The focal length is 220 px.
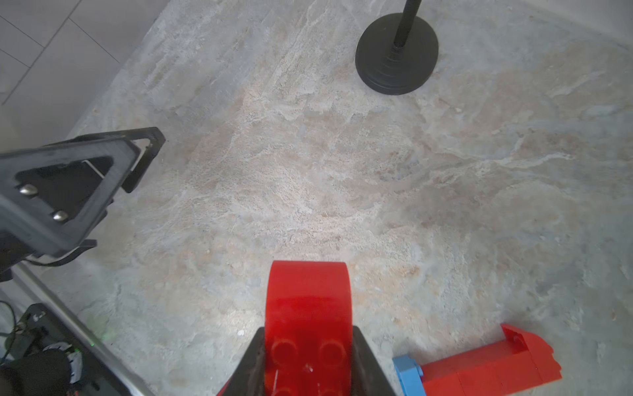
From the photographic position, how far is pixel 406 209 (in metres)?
0.301

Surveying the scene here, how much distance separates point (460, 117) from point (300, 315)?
35.6cm

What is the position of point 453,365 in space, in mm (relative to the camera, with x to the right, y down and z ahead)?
(167, 165, 252)

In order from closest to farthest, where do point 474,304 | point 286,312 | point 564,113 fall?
point 286,312 → point 474,304 → point 564,113

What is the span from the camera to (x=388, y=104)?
1.071 ft

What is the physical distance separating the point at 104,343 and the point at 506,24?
724 millimetres

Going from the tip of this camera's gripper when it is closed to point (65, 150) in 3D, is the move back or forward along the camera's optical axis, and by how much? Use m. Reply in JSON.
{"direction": "forward", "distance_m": 0.057}

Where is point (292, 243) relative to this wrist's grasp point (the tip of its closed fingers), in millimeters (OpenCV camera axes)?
(-21, -6, 216)

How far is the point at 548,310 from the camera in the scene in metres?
0.265

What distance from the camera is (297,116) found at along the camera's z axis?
1.113 feet

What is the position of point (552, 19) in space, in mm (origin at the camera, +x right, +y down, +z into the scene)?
(330, -239, 300)

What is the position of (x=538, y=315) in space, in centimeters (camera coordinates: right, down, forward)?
(27.7, 11.8, 26.5)

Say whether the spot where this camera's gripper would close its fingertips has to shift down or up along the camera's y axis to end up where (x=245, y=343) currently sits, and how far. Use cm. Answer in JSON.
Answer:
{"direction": "down", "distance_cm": 11.6}

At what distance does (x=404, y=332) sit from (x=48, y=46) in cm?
66.4

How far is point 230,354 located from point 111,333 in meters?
0.183

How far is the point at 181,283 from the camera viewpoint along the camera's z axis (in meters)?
0.319

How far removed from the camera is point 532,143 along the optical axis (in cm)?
29.6

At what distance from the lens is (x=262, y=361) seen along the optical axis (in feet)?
0.252

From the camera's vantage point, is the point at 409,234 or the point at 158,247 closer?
the point at 409,234

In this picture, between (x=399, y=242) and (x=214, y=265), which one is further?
(x=214, y=265)

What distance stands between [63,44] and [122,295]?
0.396 meters

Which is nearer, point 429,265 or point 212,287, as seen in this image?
point 429,265

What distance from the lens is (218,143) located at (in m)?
0.348

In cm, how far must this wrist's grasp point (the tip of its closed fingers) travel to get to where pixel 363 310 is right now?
21.7

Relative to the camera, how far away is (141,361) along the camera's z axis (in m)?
0.310

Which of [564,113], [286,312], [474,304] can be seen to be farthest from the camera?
[564,113]
